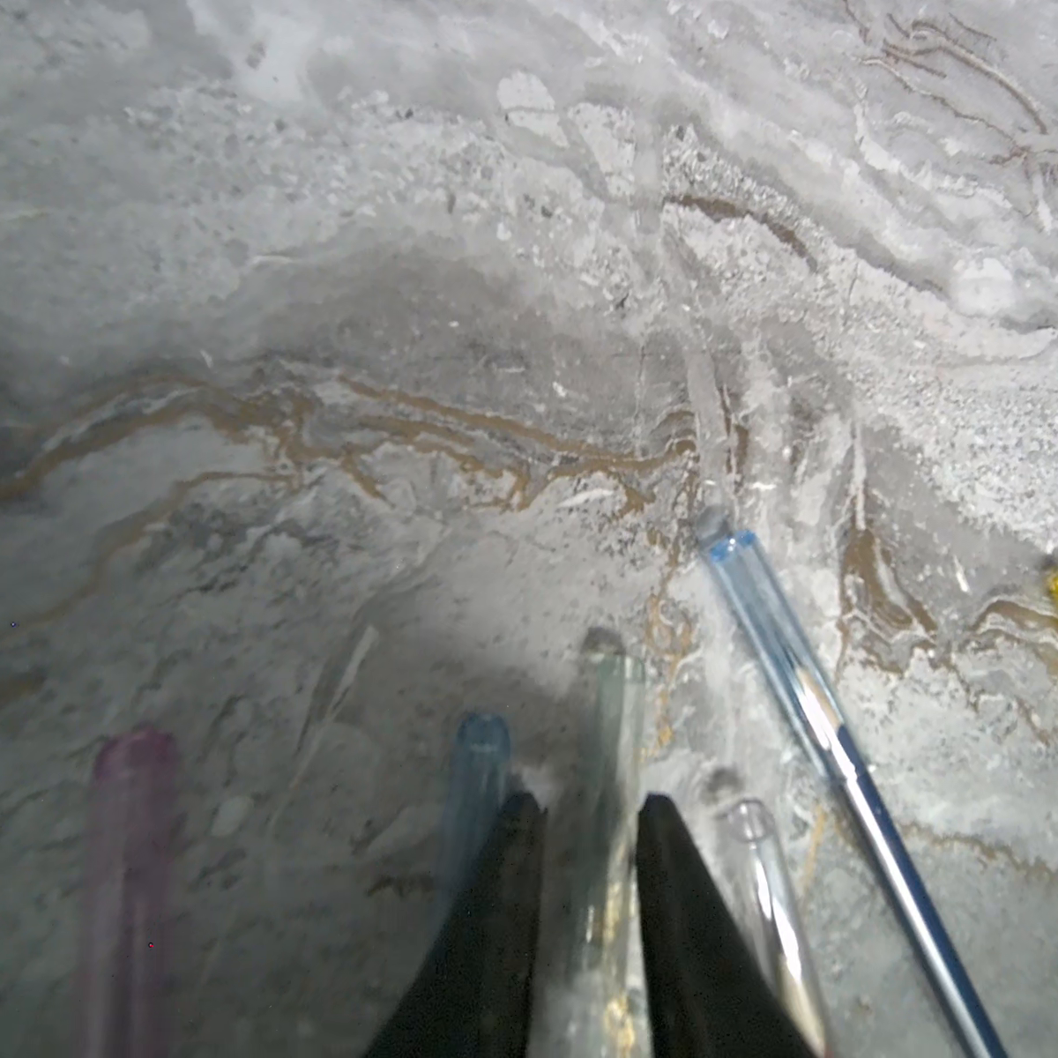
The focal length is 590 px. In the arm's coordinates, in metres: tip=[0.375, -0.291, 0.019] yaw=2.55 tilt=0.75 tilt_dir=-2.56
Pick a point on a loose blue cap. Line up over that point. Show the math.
Loose blue cap: at (480, 778)
Going straight down, the gripper lands at: (583, 828)
Offset right in the picture ≈ -0.017 m
Offset up in the picture ≈ 0.009 m
Picture right, in the arm's axes = (cos(yaw), sin(yaw)) = (cos(2.55), sin(2.55)) = (-0.830, 0.558)
Picture up, in the arm's axes = (-sin(yaw), cos(yaw)) = (-0.558, -0.830)
Move = offset right * picture right + offset up * picture up = -0.017 * (-0.830, 0.558) + 0.009 * (-0.558, -0.830) = (0.009, -0.017) m
Target = tip + move = (0.375, -0.291) + (0.009, -0.017) = (0.384, -0.308) m
Distance to move = sqrt(0.009^2 + (-0.017)^2) = 0.019 m
Already lined up (within 0.02 m)? 0.019 < 0.02, so yes
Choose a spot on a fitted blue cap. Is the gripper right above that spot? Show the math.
Fitted blue cap: at (748, 587)
Going straight down, the gripper lands at: (583, 828)
Offset right in the picture ≈ 0.031 m
Offset up in the picture ≈ 0.038 m
Picture right, in the arm's axes = (cos(yaw), sin(yaw)) = (cos(2.55), sin(2.55)) = (-0.830, 0.558)
Picture up, in the arm's axes = (-sin(yaw), cos(yaw)) = (-0.558, -0.830)
Move = offset right * picture right + offset up * picture up = 0.031 * (-0.830, 0.558) + 0.038 * (-0.558, -0.830) = (-0.047, -0.014) m
Target = tip + move = (0.375, -0.291) + (-0.047, -0.014) = (0.328, -0.305) m
Distance to move = sqrt((-0.047)^2 + (-0.014)^2) = 0.049 m
Lined up (within 0.02 m)? 0.049 >= 0.02, so no
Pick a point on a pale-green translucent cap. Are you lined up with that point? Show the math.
Pale-green translucent cap: at (616, 723)
Going straight down, the gripper lands at: (583, 828)
Offset right in the picture ≈ 0.006 m
Offset up in the picture ≈ 0.016 m
Picture right, in the arm's axes = (cos(yaw), sin(yaw)) = (cos(2.55), sin(2.55)) = (-0.830, 0.558)
Picture up, in the arm's axes = (-sin(yaw), cos(yaw)) = (-0.558, -0.830)
Move = offset right * picture right + offset up * picture up = 0.006 * (-0.830, 0.558) + 0.016 * (-0.558, -0.830) = (-0.014, -0.010) m
Target = tip + move = (0.375, -0.291) + (-0.014, -0.010) = (0.361, -0.301) m
Distance to move = sqrt((-0.014)^2 + (-0.010)^2) = 0.017 m
Lined up (within 0.02 m)? 0.017 < 0.02, so yes
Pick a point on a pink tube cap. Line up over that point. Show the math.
Pink tube cap: at (124, 853)
Going straight down, the gripper lands at: (583, 828)
Offset right in the picture ≈ -0.064 m
Offset up in the picture ≈ 0.003 m
Picture right, in the arm's axes = (cos(yaw), sin(yaw)) = (cos(2.55), sin(2.55)) = (-0.830, 0.558)
Picture up, in the arm's axes = (-sin(yaw), cos(yaw)) = (-0.558, -0.830)
Move = offset right * picture right + offset up * picture up = -0.064 * (-0.830, 0.558) + 0.003 * (-0.558, -0.830) = (0.051, -0.038) m
Target = tip + move = (0.375, -0.291) + (0.051, -0.038) = (0.426, -0.329) m
Distance to move = sqrt(0.051^2 + (-0.038)^2) = 0.064 m
Already lined up (within 0.02 m)? 0.064 >= 0.02, so no
